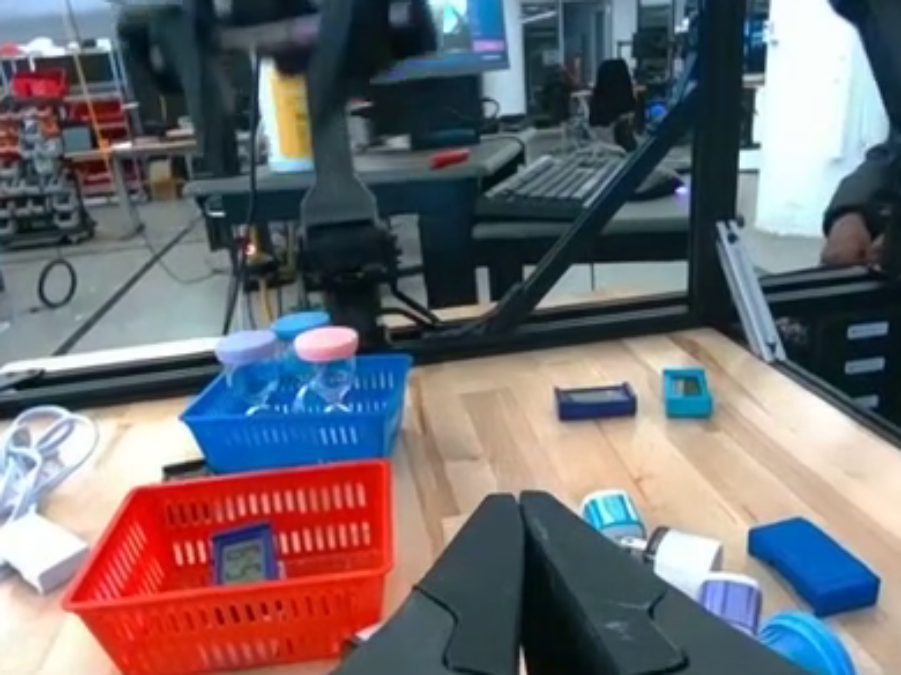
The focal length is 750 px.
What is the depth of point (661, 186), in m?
1.08
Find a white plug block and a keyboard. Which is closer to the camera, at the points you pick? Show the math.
White plug block: at (31, 544), depth ≈ 46.3 cm
Keyboard: at (548, 190), depth ≈ 105.1 cm
Compare the depths: 46.3 < 105.1
Closer: white plug block
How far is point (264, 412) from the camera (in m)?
0.53
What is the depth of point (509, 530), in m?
0.09
